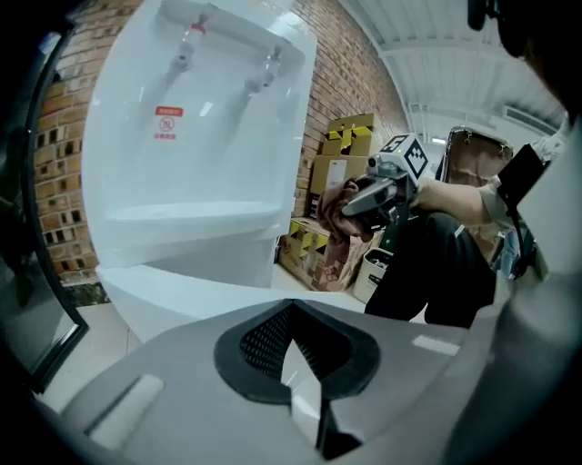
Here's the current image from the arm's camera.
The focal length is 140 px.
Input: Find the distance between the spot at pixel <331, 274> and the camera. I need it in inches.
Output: 22.3
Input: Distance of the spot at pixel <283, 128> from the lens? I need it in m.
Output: 0.198
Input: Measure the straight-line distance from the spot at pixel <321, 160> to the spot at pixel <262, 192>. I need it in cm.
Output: 63.9
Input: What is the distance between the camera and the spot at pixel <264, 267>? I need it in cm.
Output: 30.9
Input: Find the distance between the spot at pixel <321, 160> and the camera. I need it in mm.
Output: 717
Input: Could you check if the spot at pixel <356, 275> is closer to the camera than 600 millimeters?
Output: No
